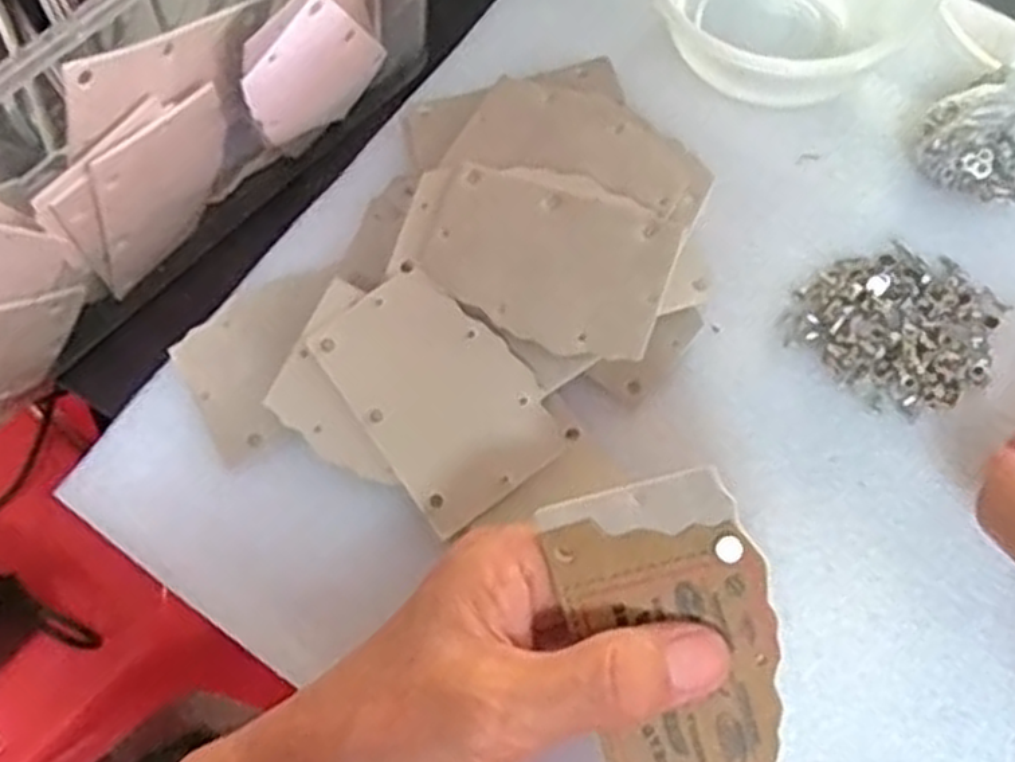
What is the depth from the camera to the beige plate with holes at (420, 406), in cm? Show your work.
Opposite edges: (367, 293), (512, 491)
Actual size across the view: about 8.4 cm
Size in the image = sqrt((512 - 367)^2 + (491 - 293)^2) = 245 px
Focal length: about 1010 px
Depth = focal length * actual size / size in the image = 1010 * 8.4 / 245 = 34.6 cm
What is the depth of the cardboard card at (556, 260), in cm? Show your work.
Opposite edges: (407, 214), (661, 301)
Actual size across the view: about 9.4 cm
Size in the image = sqrt((661 - 407)^2 + (301 - 214)^2) = 268 px
Depth = focal length * actual size / size in the image = 1010 * 9.4 / 268 = 35.4 cm
